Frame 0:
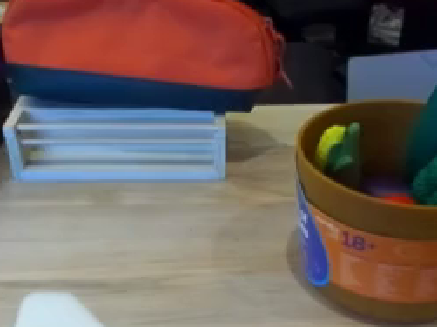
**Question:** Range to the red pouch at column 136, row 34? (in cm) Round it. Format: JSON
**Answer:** {"answer_cm": 53}

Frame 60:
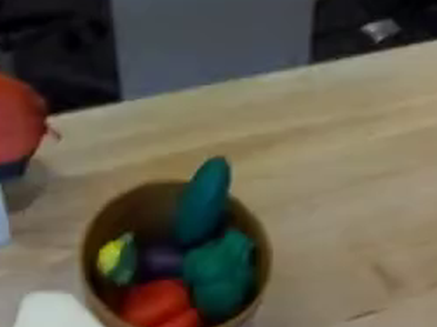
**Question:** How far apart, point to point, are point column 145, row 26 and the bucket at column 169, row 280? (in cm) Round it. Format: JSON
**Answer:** {"answer_cm": 126}

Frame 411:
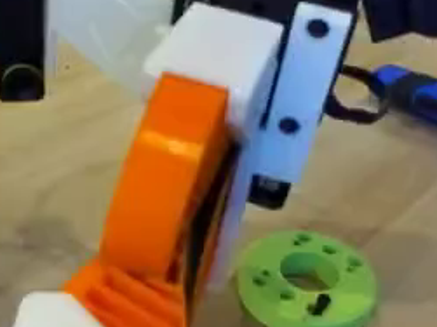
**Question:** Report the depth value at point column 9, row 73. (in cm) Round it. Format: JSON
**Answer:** {"answer_cm": 35}

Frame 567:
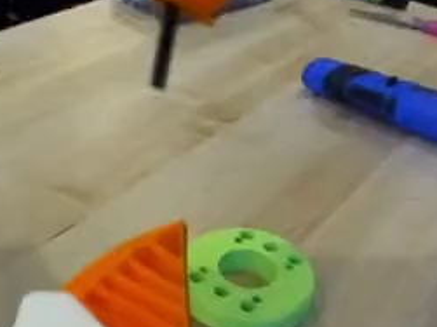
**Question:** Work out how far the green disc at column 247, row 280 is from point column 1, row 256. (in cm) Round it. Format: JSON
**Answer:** {"answer_cm": 17}

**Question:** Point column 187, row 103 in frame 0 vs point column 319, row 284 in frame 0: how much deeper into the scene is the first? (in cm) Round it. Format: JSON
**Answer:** {"answer_cm": 12}

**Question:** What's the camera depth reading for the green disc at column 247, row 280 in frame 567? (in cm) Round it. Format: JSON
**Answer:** {"answer_cm": 42}

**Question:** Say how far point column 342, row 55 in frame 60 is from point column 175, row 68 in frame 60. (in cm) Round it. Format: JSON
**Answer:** {"answer_cm": 78}

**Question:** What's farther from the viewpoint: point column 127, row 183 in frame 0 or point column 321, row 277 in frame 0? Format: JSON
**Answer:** {"answer": "point column 127, row 183 in frame 0"}

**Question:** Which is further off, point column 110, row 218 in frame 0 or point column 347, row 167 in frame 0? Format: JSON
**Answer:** {"answer": "point column 110, row 218 in frame 0"}

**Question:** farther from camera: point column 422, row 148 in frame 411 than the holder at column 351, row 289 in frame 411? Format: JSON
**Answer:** {"answer": true}

